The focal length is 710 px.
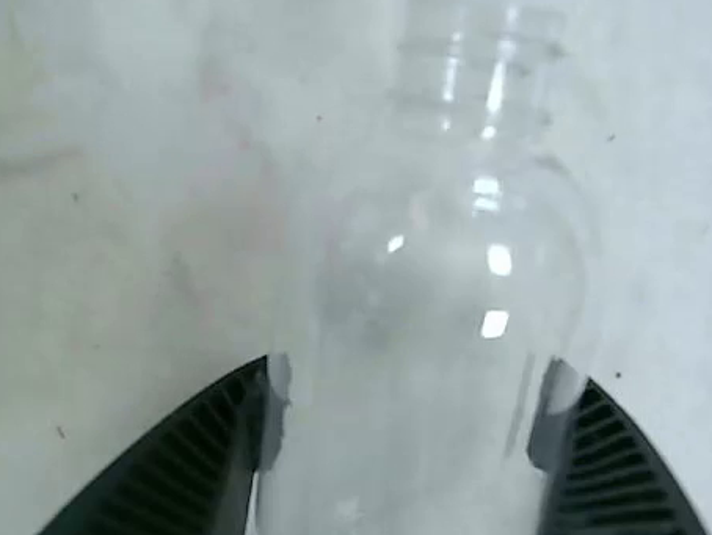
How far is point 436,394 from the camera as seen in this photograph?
128mm

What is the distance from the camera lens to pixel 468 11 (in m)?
0.129

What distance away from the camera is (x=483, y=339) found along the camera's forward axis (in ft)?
0.416

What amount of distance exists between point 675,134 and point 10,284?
12.7cm

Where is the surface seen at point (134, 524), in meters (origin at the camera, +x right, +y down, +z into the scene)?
(-0.030, 0.034, 0.093)

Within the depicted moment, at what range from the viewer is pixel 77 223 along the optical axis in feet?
0.425

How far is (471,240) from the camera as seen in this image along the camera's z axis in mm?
124

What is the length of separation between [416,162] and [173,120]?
0.044 metres

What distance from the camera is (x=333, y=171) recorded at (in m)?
0.130

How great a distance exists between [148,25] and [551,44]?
0.071 m

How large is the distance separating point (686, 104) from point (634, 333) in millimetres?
45

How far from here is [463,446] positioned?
131 mm

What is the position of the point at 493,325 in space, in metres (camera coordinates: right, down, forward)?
(0.025, 0.010, 0.127)

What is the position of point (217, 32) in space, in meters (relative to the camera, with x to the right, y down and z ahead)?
(-0.024, -0.041, 0.126)

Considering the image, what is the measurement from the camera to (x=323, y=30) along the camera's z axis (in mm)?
128

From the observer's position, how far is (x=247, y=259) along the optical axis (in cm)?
13.3

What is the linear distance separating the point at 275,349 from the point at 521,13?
0.075m

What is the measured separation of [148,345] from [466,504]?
0.223 ft
